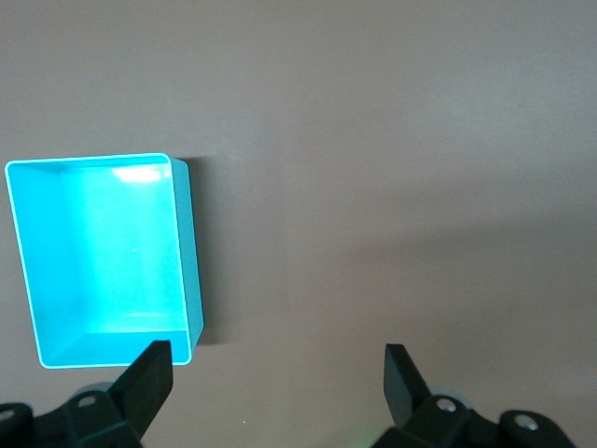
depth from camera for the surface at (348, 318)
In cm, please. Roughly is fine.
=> 64 cm
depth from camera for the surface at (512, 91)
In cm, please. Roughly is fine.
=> 57 cm
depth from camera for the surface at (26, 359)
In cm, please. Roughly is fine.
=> 67 cm
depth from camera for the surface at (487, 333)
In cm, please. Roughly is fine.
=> 64 cm
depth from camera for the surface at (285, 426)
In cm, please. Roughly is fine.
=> 68 cm
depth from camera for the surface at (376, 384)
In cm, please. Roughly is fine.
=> 66 cm
